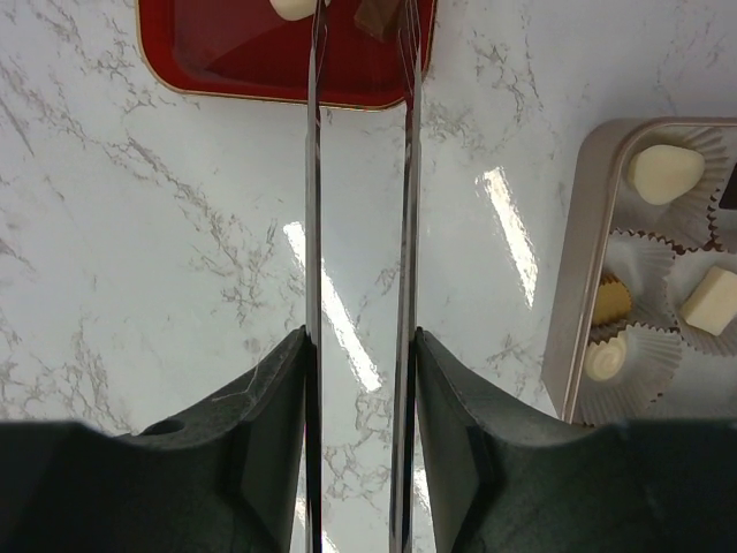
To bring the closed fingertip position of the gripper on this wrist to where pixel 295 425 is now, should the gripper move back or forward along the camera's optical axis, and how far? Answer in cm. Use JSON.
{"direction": "back", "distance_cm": 3.6}

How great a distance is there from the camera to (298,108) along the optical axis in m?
0.275

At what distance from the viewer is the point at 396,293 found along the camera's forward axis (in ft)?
0.999

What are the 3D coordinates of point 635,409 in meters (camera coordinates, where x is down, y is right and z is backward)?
(0.083, 0.168, -0.279)

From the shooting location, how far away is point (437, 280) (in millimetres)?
297

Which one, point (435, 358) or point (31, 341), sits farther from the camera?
point (31, 341)

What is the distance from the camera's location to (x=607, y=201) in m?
0.214

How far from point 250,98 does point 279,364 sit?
0.645 feet

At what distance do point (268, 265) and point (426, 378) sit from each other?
0.703 feet

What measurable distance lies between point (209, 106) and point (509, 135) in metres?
0.186

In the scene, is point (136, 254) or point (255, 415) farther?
point (136, 254)

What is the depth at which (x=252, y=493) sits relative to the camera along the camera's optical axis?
0.072 m

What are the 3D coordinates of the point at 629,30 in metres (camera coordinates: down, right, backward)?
(-0.131, 0.140, -0.237)

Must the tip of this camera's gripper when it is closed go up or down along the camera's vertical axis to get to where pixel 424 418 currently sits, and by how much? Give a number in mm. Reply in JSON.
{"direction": "down", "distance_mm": 18}

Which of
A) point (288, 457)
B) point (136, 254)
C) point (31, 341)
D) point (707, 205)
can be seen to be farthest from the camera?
point (31, 341)

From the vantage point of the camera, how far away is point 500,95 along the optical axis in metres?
0.256

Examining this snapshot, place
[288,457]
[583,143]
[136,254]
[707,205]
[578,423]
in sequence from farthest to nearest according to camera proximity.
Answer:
[136,254] → [578,423] → [583,143] → [707,205] → [288,457]

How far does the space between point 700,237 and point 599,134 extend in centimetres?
7.8

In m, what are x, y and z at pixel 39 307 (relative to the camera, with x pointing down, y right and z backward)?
(0.023, -0.259, -0.353)

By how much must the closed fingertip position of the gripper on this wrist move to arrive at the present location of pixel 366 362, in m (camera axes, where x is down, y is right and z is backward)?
(0.040, 0.002, -0.176)

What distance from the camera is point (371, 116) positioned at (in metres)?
0.270

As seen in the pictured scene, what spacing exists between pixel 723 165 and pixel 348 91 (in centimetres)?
20.2

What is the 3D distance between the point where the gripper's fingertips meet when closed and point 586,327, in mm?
143

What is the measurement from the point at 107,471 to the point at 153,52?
11.25 inches

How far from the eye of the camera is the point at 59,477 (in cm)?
3.3

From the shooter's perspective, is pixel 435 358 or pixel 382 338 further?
pixel 382 338

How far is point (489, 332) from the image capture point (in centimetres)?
30.3
